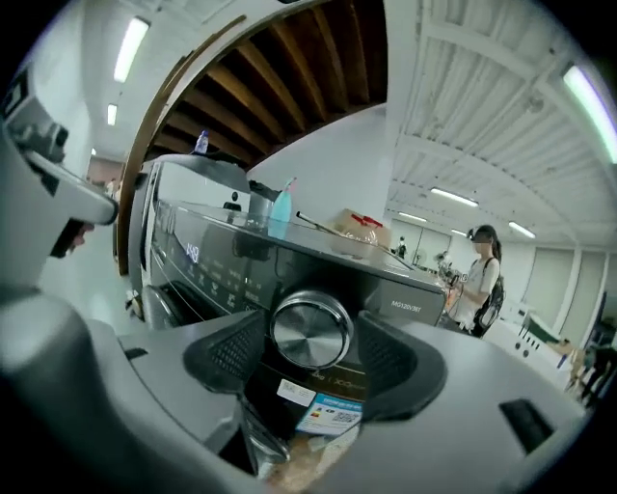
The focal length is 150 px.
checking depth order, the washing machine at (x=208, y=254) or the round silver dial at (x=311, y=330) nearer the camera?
The round silver dial, I think.
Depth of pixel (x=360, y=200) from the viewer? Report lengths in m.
Roughly 1.621 metres from the viewpoint.
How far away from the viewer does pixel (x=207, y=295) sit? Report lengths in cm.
15.2 centimetres.
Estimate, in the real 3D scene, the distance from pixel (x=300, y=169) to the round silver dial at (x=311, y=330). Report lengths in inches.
It's about 71.8 inches.
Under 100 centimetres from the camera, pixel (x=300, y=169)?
no
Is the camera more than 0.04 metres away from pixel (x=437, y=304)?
yes
